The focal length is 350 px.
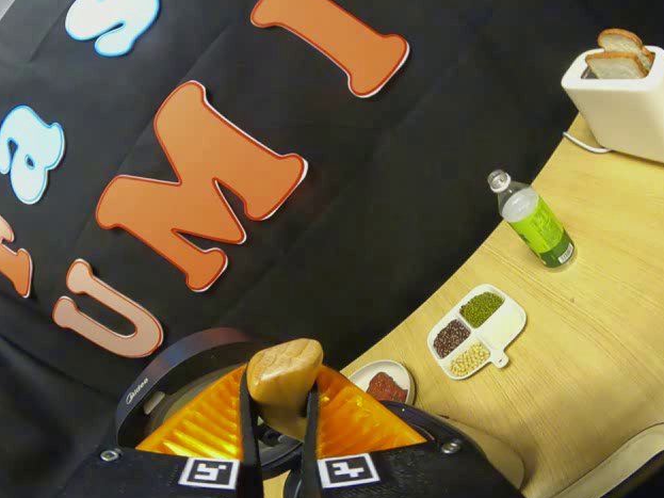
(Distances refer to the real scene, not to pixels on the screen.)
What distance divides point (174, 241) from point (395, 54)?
610mm

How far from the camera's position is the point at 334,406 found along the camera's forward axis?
0.11 metres

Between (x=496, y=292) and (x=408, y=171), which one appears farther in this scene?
(x=408, y=171)

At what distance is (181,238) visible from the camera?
0.64 metres

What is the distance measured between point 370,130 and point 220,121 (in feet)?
0.92

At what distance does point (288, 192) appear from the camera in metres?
0.62

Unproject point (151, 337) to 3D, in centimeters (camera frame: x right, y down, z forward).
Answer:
(-43.6, 26.5, 74.2)

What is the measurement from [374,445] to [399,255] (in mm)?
626

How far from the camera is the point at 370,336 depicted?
77.7 cm

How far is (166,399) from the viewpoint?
23.7 centimetres

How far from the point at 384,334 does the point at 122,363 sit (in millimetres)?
720

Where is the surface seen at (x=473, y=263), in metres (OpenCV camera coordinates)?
(0.302, 0.042, 0.681)

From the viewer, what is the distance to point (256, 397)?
0.382ft

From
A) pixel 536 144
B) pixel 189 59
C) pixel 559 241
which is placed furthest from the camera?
pixel 536 144

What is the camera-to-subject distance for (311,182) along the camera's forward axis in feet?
2.05

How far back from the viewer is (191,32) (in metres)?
0.48

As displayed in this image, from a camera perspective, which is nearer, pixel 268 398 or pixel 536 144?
pixel 268 398

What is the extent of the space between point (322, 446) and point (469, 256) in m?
0.70

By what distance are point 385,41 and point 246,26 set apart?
0.27 m

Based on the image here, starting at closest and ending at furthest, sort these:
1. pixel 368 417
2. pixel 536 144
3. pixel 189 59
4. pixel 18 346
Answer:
pixel 368 417, pixel 189 59, pixel 536 144, pixel 18 346

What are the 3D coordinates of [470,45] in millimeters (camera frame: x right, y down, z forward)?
(308, -450, 539)

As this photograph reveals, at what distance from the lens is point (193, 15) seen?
0.47 meters

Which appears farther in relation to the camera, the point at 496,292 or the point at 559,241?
the point at 496,292
